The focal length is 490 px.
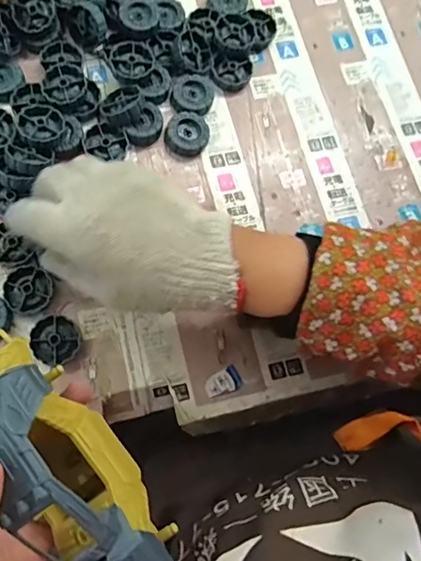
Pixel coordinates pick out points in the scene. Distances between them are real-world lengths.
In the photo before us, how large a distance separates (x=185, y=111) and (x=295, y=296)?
21.6 centimetres

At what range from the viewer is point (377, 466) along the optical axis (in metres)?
0.378

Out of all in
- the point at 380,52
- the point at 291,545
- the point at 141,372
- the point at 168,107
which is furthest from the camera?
the point at 380,52

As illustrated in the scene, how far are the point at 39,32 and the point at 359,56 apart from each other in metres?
0.309

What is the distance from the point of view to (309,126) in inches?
18.57

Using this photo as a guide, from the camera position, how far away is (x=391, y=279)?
312 millimetres

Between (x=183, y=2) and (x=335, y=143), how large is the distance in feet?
0.674

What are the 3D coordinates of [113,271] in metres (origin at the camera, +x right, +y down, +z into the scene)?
(-0.063, -0.006, 0.309)

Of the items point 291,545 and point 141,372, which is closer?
point 291,545

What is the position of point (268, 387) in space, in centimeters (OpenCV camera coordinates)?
(4.4, 8.5, 40.4)

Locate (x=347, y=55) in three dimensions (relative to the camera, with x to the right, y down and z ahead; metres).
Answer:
(0.132, -0.222, 0.501)

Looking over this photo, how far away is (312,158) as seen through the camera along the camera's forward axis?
0.466 m

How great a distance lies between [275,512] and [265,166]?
0.283m

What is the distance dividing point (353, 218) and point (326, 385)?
0.150 metres

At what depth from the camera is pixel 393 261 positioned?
31.5 cm

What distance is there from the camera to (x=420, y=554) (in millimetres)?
252

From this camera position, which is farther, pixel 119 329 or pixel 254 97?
pixel 254 97

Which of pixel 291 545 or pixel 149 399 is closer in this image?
pixel 291 545

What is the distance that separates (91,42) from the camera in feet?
1.416

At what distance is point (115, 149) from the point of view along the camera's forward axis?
421 millimetres

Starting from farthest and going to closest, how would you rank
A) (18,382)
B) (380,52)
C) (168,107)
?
1. (380,52)
2. (168,107)
3. (18,382)

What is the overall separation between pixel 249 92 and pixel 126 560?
0.398m

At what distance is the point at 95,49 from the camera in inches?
17.25
